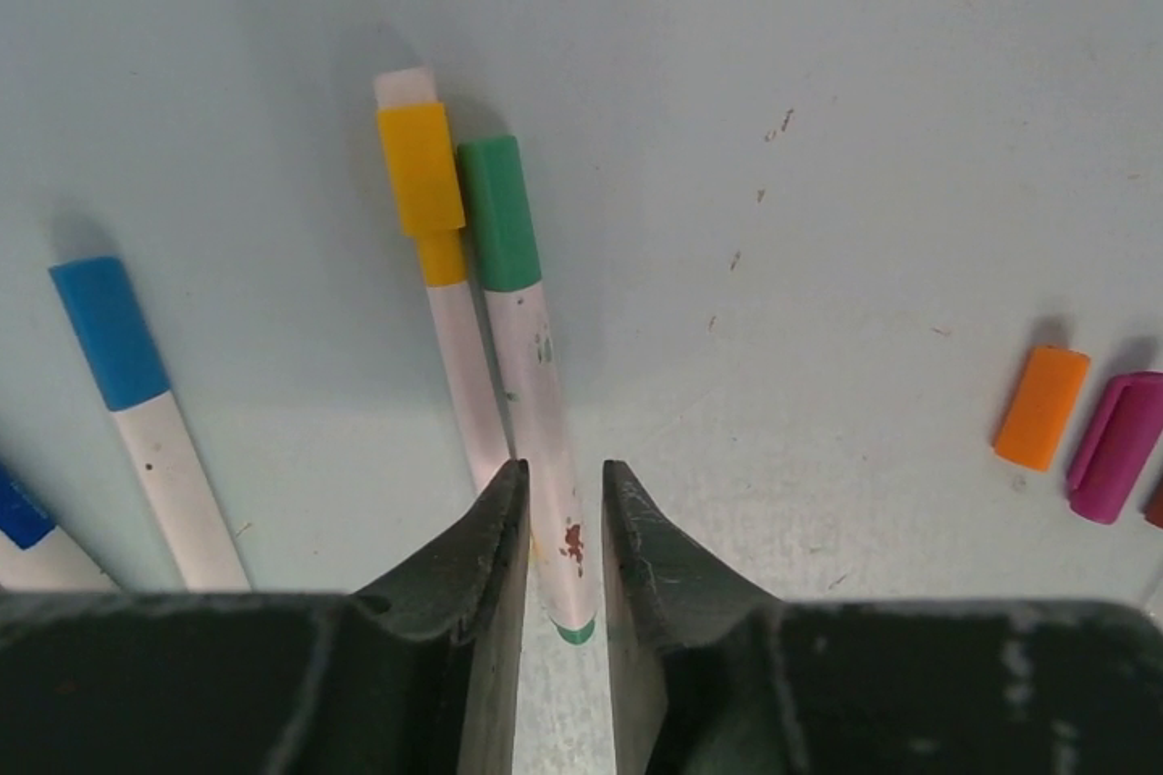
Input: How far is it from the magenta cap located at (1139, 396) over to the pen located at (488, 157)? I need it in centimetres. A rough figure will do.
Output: 17 centimetres
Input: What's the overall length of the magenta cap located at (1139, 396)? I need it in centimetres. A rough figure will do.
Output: 4 centimetres
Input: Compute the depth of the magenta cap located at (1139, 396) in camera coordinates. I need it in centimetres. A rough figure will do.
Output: 17 centimetres
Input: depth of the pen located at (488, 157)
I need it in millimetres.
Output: 136 millimetres
